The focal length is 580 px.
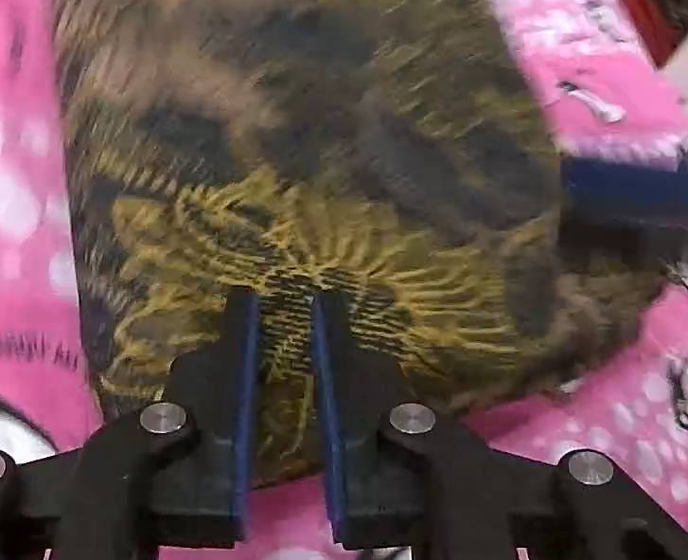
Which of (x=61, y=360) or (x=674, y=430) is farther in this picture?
(x=674, y=430)

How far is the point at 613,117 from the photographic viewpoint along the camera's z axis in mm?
367

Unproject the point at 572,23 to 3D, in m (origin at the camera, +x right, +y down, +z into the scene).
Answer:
(0.179, -0.185, 0.388)

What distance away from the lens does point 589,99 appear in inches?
14.22

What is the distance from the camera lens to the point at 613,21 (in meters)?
0.423

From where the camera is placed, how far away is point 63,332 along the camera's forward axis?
0.467 ft

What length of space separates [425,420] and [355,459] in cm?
1.2

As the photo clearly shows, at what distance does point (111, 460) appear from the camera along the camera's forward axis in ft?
0.235

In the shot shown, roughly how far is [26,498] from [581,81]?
39.9 cm

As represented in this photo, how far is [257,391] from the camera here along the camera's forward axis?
0.095m

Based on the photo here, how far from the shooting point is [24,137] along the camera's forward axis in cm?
15.1

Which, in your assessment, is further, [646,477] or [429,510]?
[646,477]

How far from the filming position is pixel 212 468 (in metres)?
0.077

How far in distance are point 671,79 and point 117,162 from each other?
736 millimetres

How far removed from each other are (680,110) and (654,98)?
0.043 m

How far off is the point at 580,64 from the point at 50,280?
0.370m

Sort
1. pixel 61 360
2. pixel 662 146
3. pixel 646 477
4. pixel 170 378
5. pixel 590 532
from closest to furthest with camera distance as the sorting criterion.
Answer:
pixel 590 532
pixel 170 378
pixel 61 360
pixel 646 477
pixel 662 146

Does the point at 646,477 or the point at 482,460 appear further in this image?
the point at 646,477

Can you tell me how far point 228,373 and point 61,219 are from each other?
8.9cm

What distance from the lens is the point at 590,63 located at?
379 millimetres

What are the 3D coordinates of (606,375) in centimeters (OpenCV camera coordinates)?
(11.9, 4.7, 24.6)

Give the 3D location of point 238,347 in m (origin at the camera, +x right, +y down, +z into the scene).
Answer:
(-0.018, 0.012, 0.102)

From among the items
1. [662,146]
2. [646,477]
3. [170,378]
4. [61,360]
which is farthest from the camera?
[662,146]
